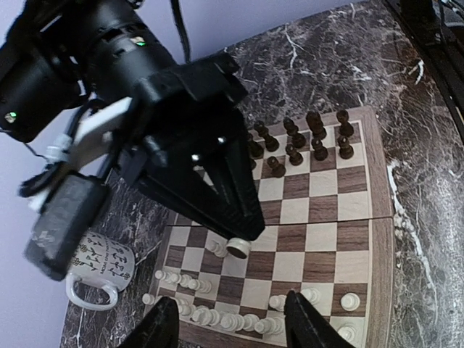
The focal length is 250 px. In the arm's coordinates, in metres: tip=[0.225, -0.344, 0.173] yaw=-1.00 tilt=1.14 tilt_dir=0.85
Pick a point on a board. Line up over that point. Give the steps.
Board: pixel (328, 212)
Going straight down, the gripper lands at: (319, 316)
Gap right in the picture: about 0.031 m
Gap up in the picture: about 0.096 m
Picture right, in the arm's axes = (cos(yaw), sin(yaw)) = (cos(-1.00), sin(-1.00)) = (0.540, -0.841)
Picture up, in the arm's axes = (-sin(yaw), cos(yaw)) = (0.841, 0.540)
Move = gap right * picture right + gap up * picture up = 0.031 * (0.540, -0.841) + 0.096 * (0.841, 0.540) = (0.097, 0.026) m
Target = tip + move = (0.225, -0.344) + (0.097, 0.026) = (0.322, -0.318) m
Distance to move = sqrt(0.097^2 + 0.026^2) = 0.100 m
Lined up already (within 0.02 m)? 0.100 >= 0.02, so no
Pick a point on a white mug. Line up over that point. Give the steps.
White mug: pixel (102, 262)
Going straight down, the gripper lands at: (319, 316)
Gap right in the picture: about -0.277 m
Gap up in the picture: about 0.080 m
Picture right, in the arm's axes = (cos(yaw), sin(yaw)) = (cos(-1.00), sin(-1.00)) = (0.540, -0.841)
Picture up, in the arm's axes = (-sin(yaw), cos(yaw)) = (0.841, 0.540)
Move = gap right * picture right + gap up * picture up = -0.277 * (0.540, -0.841) + 0.080 * (0.841, 0.540) = (-0.082, 0.276) m
Target = tip + move = (0.225, -0.344) + (-0.082, 0.276) = (0.143, -0.068) m
Distance to move = sqrt((-0.082)^2 + 0.276^2) = 0.288 m
Lined up already (within 0.02 m)? 0.288 >= 0.02, so no
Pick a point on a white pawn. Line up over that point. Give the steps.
White pawn: pixel (204, 286)
Going straight down, the gripper lands at: (319, 316)
Gap right in the picture: about -0.111 m
Gap up in the picture: about 0.043 m
Picture right, in the arm's axes = (cos(yaw), sin(yaw)) = (cos(-1.00), sin(-1.00)) = (0.540, -0.841)
Picture up, in the arm's axes = (-sin(yaw), cos(yaw)) = (0.841, 0.540)
Move = gap right * picture right + gap up * picture up = -0.111 * (0.540, -0.841) + 0.043 * (0.841, 0.540) = (-0.024, 0.117) m
Target = tip + move = (0.225, -0.344) + (-0.024, 0.117) = (0.201, -0.227) m
Distance to move = sqrt((-0.024)^2 + 0.117^2) = 0.119 m
Lined up already (within 0.02 m)? 0.119 >= 0.02, so no
